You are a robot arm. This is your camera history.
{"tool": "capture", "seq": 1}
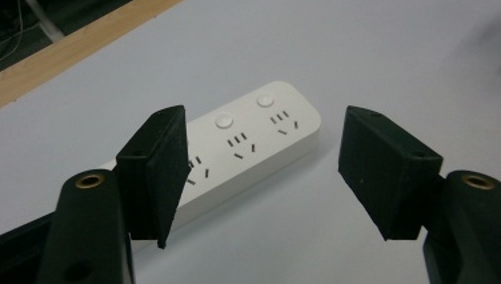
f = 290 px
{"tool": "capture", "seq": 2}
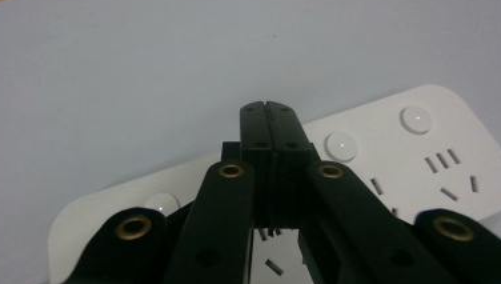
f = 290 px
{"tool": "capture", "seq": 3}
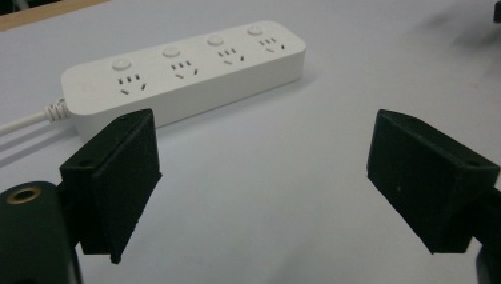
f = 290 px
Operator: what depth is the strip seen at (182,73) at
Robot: 224 mm
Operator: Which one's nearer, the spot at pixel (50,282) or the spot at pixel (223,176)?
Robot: the spot at pixel (50,282)
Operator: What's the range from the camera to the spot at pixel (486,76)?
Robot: 297 mm
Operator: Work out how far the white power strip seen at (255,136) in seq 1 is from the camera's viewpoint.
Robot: 239 mm
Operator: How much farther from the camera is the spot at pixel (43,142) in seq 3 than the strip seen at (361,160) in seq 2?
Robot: 82 mm
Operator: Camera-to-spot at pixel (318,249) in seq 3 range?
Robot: 166 mm
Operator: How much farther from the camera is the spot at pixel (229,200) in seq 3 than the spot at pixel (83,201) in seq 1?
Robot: 121 mm
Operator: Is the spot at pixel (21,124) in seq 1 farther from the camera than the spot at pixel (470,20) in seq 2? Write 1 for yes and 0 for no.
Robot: 1
